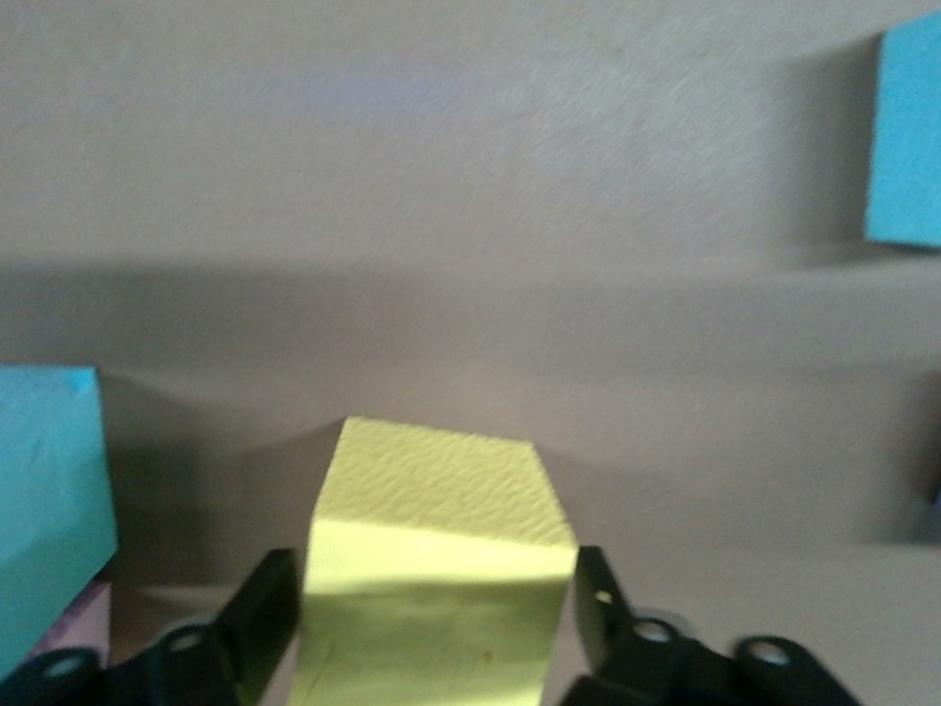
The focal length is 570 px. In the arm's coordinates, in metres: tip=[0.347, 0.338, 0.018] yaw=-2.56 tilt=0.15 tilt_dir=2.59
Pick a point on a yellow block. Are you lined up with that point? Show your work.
Yellow block: pixel (443, 552)
Spot straight below the gripper: (436, 562)
Gap right in the image ≈ 0.002 m
Gap up in the image ≈ 0.026 m
Image right, in the arm's axes = (cos(yaw), sin(yaw)) = (cos(-2.56), sin(-2.56)) = (-0.836, -0.549)
Image up, in the arm's axes = (-sin(yaw), cos(yaw)) = (0.549, -0.836)
Move = gap right × image right + gap up × image up = 0.002 × (-0.836, -0.549) + 0.026 × (0.549, -0.836) = (0.013, -0.023) m
Goal = tip + move = (0.347, 0.338) + (0.013, -0.023) = (0.360, 0.315) m
Length of the move = √(0.013² + (-0.023)²) = 0.026 m
Lined up (within 0.02 m)? 0.026 ≥ 0.02, so no
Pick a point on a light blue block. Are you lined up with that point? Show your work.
Light blue block: pixel (56, 514)
Spot straight below the gripper: (436, 562)
Gap right in the image ≈ -0.098 m
Gap up in the image ≈ 0.022 m
Image right, in the arm's axes = (cos(yaw), sin(yaw)) = (cos(-2.56), sin(-2.56)) = (-0.836, -0.549)
Image up, in the arm's axes = (-sin(yaw), cos(yaw)) = (0.549, -0.836)
Move = gap right × image right + gap up × image up = -0.098 × (-0.836, -0.549) + 0.022 × (0.549, -0.836) = (0.094, 0.035) m
Goal = tip + move = (0.347, 0.338) + (0.094, 0.035) = (0.441, 0.373) m
Length of the move = √(0.094² + 0.035²) = 0.100 m
Lined up (within 0.02 m)? 0.100 ≥ 0.02, so no
